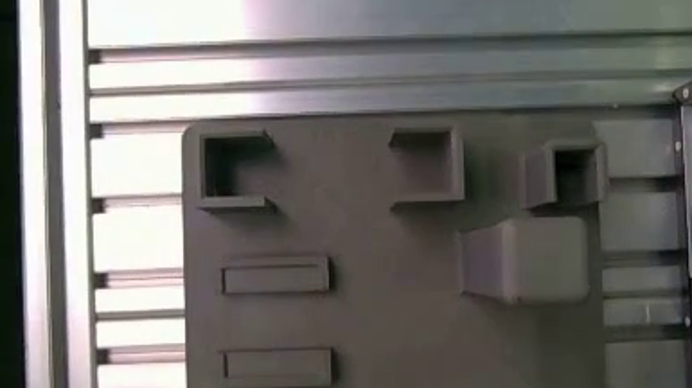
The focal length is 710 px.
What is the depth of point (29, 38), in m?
0.376
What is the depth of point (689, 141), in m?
0.373
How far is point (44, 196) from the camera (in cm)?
37.3
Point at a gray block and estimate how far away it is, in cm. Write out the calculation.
Position in the image: (514, 263)
Edge pixels: (521, 218), (525, 302)
Size in the image = √((525 − 521)² + (302 − 218)²) = 84 px
Physical size ≈ 2.8 cm
Depth = focal length × physical size ÷ size in the image = 710 × 2.8 ÷ 84 = 23.7 cm
